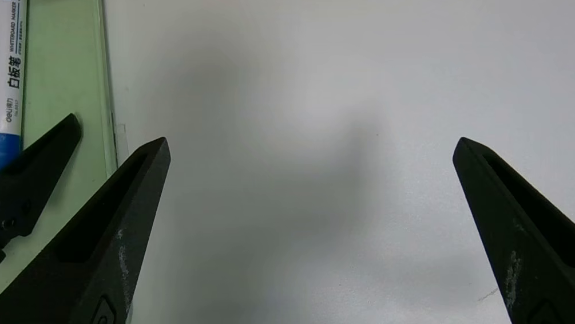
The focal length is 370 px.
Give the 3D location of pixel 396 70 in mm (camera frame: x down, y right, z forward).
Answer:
(-53, 64, 220)

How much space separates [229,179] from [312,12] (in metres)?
0.11

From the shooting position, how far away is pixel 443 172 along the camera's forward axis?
208 millimetres

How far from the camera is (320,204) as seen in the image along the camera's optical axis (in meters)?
0.21

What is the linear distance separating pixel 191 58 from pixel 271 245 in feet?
0.41

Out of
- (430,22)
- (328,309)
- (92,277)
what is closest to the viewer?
(92,277)

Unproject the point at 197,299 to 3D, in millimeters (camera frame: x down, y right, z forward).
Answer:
(78, -51, 207)

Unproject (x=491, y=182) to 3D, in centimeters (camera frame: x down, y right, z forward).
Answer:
(0.6, 5.6, 10.3)

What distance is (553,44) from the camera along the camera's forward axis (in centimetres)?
21.4

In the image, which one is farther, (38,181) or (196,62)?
(196,62)

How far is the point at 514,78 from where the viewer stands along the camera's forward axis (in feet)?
0.70

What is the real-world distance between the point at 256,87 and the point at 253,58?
0.02m

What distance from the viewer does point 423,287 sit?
199 millimetres

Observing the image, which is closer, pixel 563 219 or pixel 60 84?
pixel 563 219

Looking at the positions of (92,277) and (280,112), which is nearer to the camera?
(92,277)

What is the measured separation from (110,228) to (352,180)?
0.15 metres

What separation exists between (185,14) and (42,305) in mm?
210

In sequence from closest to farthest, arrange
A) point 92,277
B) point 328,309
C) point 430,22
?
1. point 92,277
2. point 328,309
3. point 430,22

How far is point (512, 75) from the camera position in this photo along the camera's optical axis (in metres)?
0.21

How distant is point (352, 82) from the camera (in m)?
0.22

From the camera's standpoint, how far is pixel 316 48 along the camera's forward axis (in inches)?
8.89

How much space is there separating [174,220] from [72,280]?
14.7 centimetres

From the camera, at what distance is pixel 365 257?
20.4cm
